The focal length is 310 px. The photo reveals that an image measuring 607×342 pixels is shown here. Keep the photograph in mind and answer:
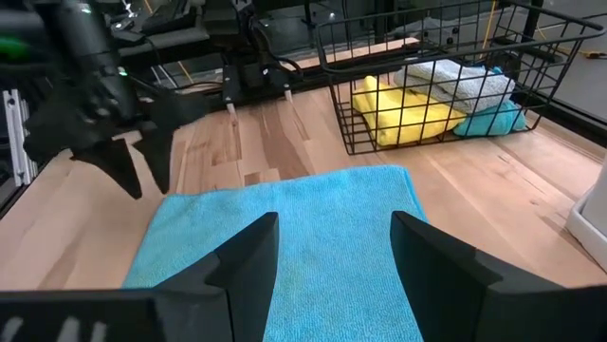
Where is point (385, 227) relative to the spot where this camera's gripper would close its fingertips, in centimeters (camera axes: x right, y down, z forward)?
(6.6, 3.6, 19.3)

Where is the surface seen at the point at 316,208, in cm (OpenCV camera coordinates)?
(0.9, 4.0, 33.5)

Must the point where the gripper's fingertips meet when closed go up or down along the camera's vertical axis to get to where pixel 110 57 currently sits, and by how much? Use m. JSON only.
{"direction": "up", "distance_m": 0.122}

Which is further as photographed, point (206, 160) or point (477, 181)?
point (206, 160)

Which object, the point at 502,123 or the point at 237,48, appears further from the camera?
the point at 237,48

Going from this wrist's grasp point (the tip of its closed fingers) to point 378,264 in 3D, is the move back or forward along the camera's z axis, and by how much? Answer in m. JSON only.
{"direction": "forward", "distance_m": 0.160}

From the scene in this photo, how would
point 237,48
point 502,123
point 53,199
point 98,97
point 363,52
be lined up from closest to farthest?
point 98,97, point 502,123, point 53,199, point 237,48, point 363,52

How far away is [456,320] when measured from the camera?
0.067 metres

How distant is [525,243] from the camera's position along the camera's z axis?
0.871ft

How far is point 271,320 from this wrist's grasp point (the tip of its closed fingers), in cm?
16.9

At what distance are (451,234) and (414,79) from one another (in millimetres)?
246

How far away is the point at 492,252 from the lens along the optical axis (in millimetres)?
264

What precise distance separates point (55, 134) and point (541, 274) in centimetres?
43.8

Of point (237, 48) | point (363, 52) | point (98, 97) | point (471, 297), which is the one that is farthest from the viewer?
point (363, 52)

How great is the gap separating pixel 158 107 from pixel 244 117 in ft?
0.769

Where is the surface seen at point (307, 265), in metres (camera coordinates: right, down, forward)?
(0.000, 0.084, 0.278)

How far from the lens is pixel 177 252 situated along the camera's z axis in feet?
1.021

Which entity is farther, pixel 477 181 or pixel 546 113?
pixel 546 113

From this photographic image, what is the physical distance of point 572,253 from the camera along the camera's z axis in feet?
0.831

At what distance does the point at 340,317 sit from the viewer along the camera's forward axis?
0.236 metres

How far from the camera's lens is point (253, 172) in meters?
0.405

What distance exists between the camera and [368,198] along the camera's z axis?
0.338 metres

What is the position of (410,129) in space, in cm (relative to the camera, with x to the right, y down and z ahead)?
(12.7, -5.2, 37.9)

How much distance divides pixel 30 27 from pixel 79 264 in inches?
8.80

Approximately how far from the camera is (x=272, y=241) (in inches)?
3.65

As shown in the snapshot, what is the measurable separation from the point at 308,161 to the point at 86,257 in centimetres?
27.1

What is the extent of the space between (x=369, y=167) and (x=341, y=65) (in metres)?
0.332
